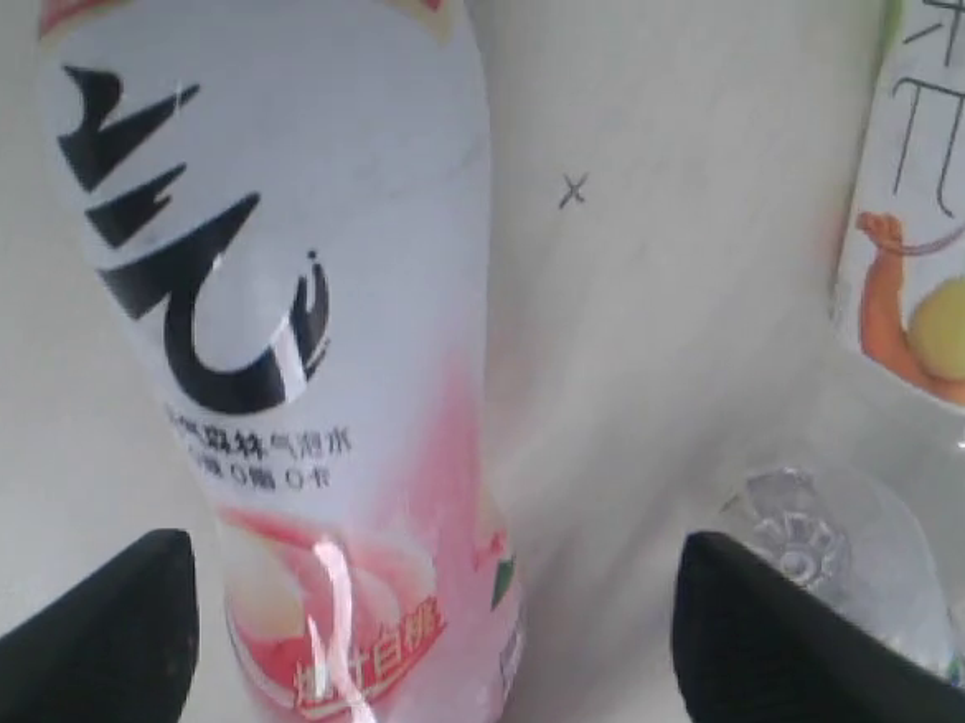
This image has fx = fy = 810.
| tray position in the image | not visible |
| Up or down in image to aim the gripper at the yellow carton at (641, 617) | not in frame |
